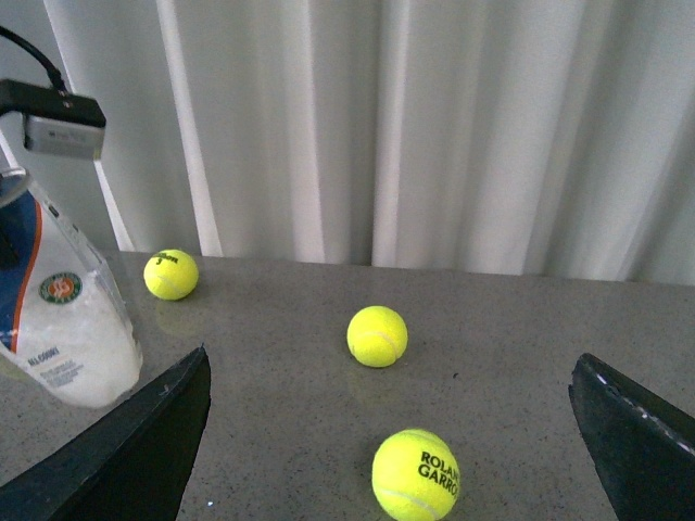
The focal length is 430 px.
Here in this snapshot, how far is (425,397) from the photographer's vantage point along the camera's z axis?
453mm

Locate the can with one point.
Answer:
(61, 316)

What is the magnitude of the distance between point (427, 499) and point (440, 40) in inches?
19.25

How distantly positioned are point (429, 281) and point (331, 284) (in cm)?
14.8

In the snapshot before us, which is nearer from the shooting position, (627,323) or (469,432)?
(469,432)

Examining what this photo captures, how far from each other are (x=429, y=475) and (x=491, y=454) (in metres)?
0.12

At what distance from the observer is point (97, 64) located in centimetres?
56.9

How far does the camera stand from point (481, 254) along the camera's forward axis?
2.209 feet

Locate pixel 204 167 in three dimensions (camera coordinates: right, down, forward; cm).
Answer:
(-20.7, -14.2, 62.3)

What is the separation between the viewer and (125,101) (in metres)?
0.61

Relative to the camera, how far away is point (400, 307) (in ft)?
1.95

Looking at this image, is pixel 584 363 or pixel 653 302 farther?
pixel 653 302

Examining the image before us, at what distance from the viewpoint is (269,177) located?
0.66 metres

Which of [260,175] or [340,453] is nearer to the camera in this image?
[340,453]

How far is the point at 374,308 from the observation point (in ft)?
1.59

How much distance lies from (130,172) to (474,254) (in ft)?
1.80

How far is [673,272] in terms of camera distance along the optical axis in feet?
2.17

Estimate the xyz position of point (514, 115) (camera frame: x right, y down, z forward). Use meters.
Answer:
(0.214, -0.194, 0.554)
